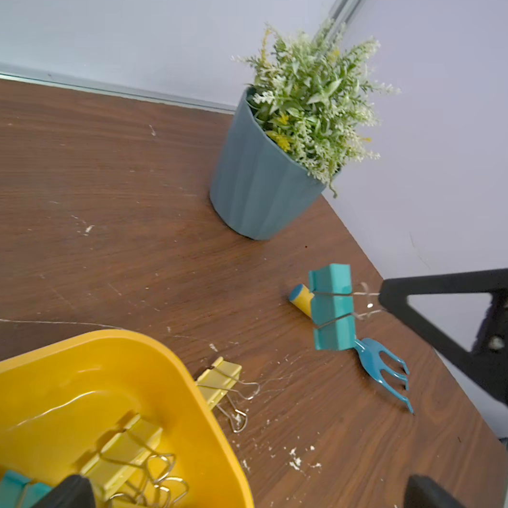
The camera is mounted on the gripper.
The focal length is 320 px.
Prompt: What's the straight-line gap from fingertip to the small toy rake at (383, 368)?
[A] 156.6 centimetres
[B] 37.7 centimetres
[C] 18.5 centimetres
[D] 76.9 centimetres
Response: B

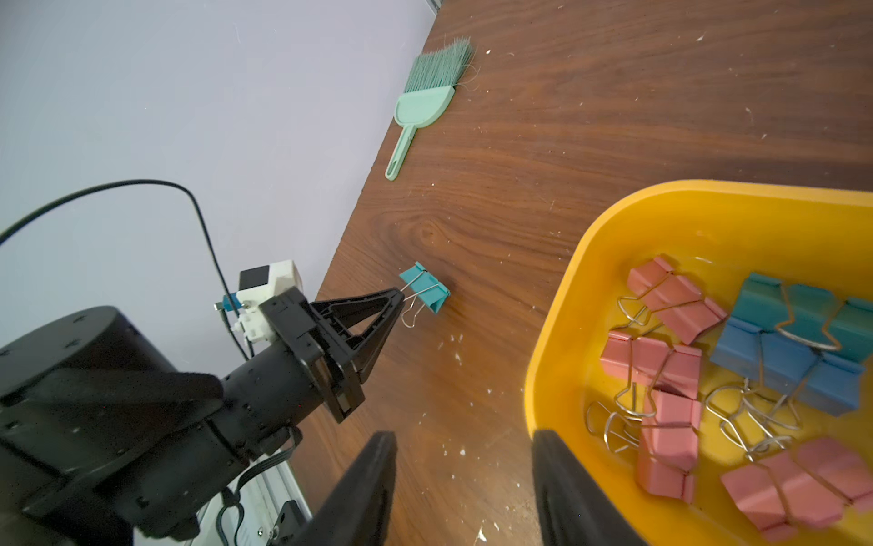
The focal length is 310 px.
Prompt: What's the straight-line gap from fingertip to the yellow storage box at (561, 311)?
[A] 5.8 centimetres
[B] 12.1 centimetres
[C] 25.2 centimetres
[D] 2.8 centimetres
Response: B

